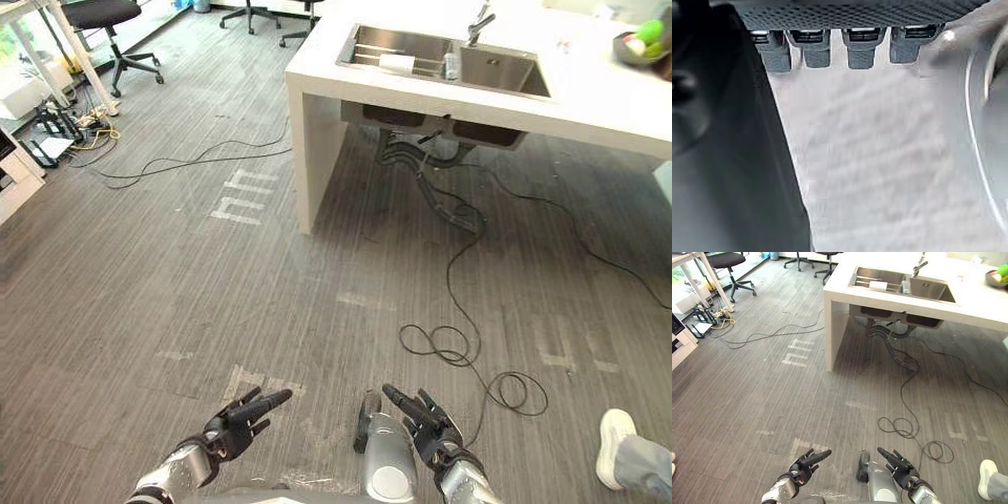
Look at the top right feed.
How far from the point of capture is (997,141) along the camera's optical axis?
0.553ft

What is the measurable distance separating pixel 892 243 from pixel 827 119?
324 millimetres

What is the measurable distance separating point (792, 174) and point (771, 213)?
0.015 metres

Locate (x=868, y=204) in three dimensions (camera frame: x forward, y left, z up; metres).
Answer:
(0.797, -0.064, -0.180)

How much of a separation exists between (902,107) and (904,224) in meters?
0.270

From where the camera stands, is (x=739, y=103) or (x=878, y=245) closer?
(x=739, y=103)

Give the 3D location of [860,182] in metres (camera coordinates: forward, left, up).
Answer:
(0.786, -0.045, -0.128)

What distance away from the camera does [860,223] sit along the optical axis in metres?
0.829

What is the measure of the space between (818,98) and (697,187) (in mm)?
708

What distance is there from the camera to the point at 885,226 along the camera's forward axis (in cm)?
79.8

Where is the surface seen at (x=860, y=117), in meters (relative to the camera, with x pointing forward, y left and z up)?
(0.729, -0.041, 0.017)

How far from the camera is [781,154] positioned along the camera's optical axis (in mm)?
75

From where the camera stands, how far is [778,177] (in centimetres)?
7.1

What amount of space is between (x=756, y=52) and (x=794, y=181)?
3.1cm

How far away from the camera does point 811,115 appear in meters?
0.782

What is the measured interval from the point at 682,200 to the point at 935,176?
2.263 ft

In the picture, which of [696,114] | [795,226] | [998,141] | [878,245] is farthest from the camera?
[878,245]

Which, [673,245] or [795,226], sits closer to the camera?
[673,245]

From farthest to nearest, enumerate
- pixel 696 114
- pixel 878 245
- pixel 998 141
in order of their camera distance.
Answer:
pixel 878 245 > pixel 998 141 > pixel 696 114

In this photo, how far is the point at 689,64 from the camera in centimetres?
5.0

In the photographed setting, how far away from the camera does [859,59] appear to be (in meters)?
0.140

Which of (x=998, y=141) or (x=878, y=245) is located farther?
(x=878, y=245)

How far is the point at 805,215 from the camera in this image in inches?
3.54
